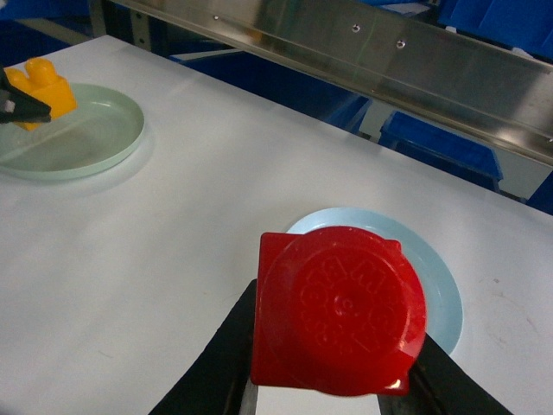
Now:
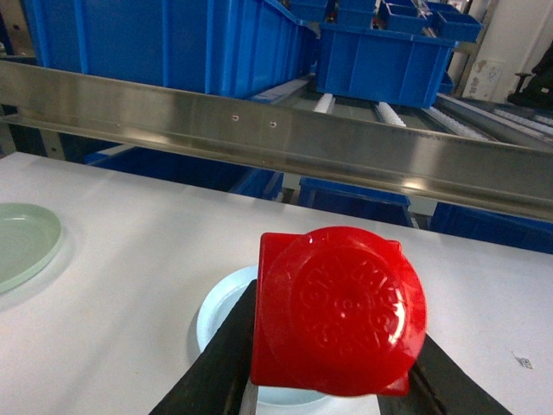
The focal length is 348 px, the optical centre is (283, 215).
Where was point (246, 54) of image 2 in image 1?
out of view
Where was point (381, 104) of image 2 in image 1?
[515, 49]
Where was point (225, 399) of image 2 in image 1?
on the gripper
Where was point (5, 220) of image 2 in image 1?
[91, 103]
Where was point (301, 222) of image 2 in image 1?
[394, 170]
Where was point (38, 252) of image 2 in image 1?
[119, 142]
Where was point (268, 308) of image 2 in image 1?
on the gripper
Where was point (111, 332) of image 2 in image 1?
[184, 243]
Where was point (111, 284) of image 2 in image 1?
[188, 192]
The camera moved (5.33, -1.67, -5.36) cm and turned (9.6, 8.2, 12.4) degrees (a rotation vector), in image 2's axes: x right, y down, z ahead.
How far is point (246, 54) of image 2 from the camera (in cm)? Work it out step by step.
In image 1: out of view, so can't triangulate
Depth by eye: about 55.8 cm
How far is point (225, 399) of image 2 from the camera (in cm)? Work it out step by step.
In image 1: it moves with the camera, so can't triangulate
Depth by eye: about 5.9 cm
